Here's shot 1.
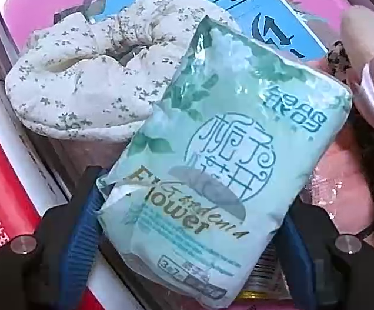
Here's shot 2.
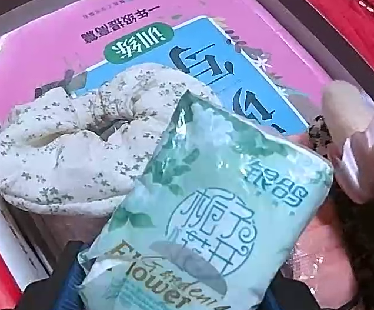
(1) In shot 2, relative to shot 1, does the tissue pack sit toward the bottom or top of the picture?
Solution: bottom
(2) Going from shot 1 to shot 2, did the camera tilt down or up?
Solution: up
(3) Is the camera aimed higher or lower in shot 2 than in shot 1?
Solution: higher
